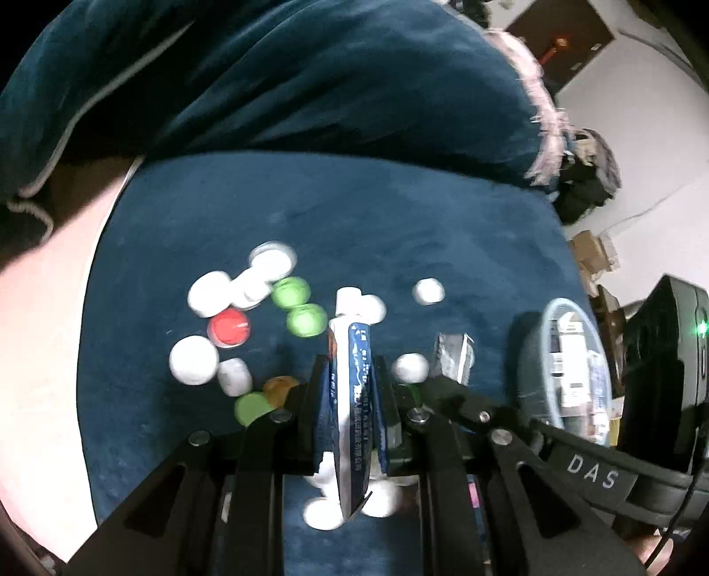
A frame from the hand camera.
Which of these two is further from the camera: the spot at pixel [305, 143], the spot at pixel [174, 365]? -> the spot at pixel [305, 143]
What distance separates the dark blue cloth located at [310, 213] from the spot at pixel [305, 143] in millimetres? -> 129mm
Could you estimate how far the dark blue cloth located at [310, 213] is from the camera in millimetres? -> 330mm
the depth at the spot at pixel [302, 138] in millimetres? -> 349mm
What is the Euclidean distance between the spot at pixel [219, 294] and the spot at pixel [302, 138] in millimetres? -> 265mm
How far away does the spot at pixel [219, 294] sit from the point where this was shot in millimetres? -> 224mm
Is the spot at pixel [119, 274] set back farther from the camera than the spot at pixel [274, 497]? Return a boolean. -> true
